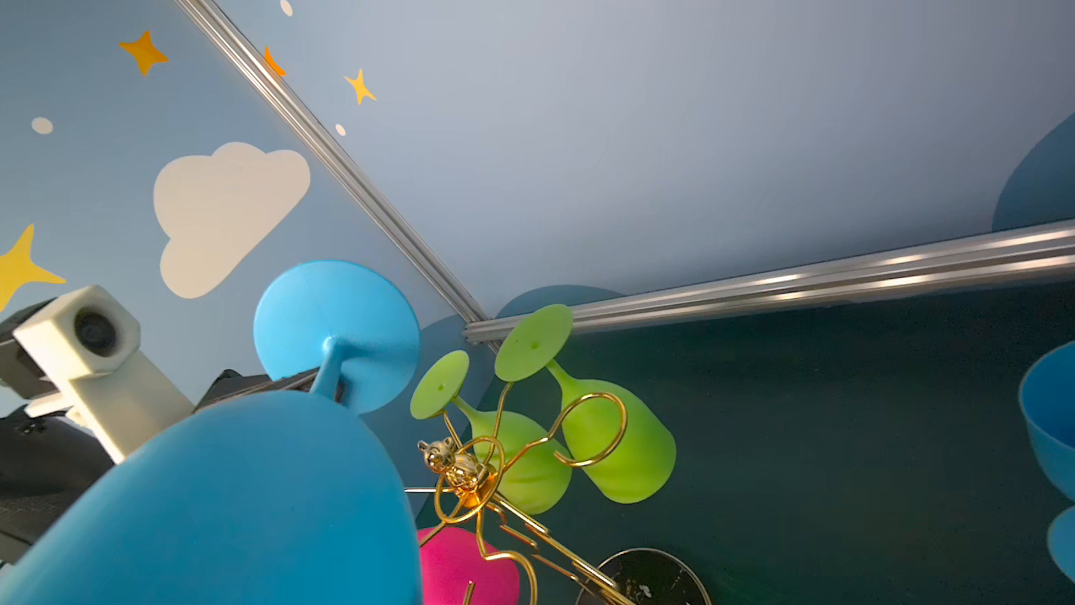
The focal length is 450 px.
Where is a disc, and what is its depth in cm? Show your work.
Pixel: (332, 303)
Endpoints: (261, 299), (416, 363)
Size in pixels = √((416 − 261)² + (363 − 299)²) = 168 px
Real size ≈ 7.2 cm
Distance from the camera = focal length × real size ÷ size in pixels = 450 × 7.2 ÷ 168 = 19.3 cm
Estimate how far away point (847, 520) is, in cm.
41.6
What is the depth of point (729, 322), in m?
0.649
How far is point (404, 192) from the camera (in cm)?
82.7
